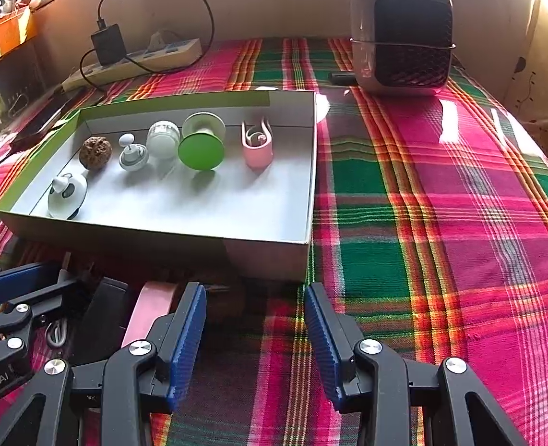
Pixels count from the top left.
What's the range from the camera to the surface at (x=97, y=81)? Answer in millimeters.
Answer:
386mm
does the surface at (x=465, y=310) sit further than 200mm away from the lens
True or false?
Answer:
false
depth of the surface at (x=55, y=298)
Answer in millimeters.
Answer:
122mm
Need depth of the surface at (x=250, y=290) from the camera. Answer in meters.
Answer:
0.150m
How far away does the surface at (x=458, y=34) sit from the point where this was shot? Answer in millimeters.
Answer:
396mm
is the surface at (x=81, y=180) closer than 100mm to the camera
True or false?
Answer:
false
